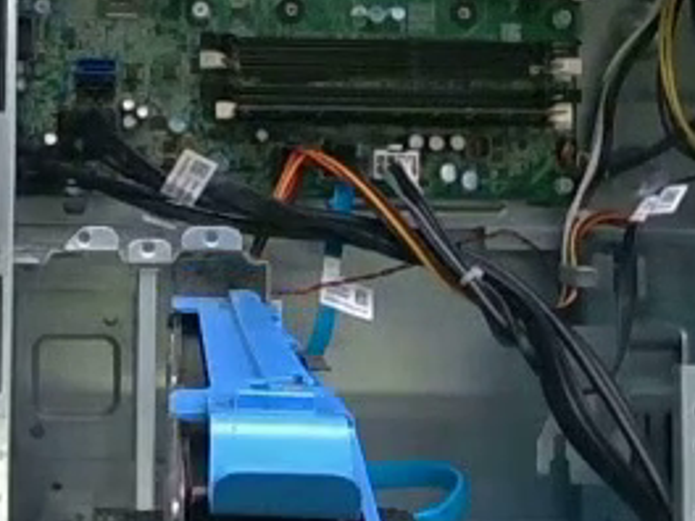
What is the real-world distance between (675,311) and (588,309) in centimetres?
5.7

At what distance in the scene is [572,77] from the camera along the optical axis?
1.488ft

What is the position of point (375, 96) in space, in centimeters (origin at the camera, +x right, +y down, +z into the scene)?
(1.1, -6.9, 43.7)

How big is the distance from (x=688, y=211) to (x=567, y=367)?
131 mm

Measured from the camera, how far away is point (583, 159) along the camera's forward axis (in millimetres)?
463

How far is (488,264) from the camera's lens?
0.405 metres

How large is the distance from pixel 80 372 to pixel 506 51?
0.227m

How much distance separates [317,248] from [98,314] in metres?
0.106

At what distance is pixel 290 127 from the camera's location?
0.433 m

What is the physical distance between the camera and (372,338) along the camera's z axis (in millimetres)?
469

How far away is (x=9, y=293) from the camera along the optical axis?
27.3 centimetres

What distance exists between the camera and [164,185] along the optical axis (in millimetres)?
366

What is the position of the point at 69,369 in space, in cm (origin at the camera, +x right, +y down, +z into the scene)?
(-11.9, 4.7, 44.0)

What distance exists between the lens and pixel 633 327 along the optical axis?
0.428 metres

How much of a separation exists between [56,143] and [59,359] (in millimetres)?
96

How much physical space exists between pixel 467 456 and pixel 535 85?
6.44 inches

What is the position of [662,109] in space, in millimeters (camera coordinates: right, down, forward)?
(128, -63, 448)

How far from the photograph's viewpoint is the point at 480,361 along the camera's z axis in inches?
18.84
